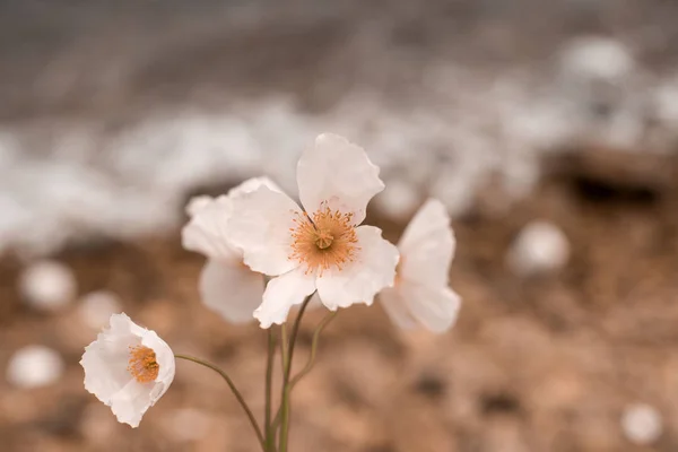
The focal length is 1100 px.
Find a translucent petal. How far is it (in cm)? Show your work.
Pixel: (337, 176)
Edge pixels: (304, 153), (370, 199)
Size in the image = sqrt((370 - 304)**2 + (199 - 153)**2) = 80 px
Physical size ~ 2.6 cm
Depth = focal length * physical size / size in the image = 1100 * 2.6 / 80 = 35.8 cm
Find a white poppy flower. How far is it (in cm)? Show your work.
Pixel: (315, 233)
Edge pixels: (279, 323), (354, 145)
Size in the image = sqrt((354 - 279)**2 + (323 - 145)**2) = 193 px
Physical size ~ 6.2 cm
Depth = focal length * physical size / size in the image = 1100 * 6.2 / 193 = 35.3 cm
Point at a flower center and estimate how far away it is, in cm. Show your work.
Pixel: (323, 240)
Edge pixels: (292, 245), (355, 234)
Size in the image = sqrt((355 - 292)**2 + (245 - 234)**2) = 64 px
Physical size ~ 2.1 cm
Depth = focal length * physical size / size in the image = 1100 * 2.1 / 64 = 36.1 cm
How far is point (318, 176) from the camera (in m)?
0.356
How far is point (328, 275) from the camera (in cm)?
34.8
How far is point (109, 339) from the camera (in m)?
0.347
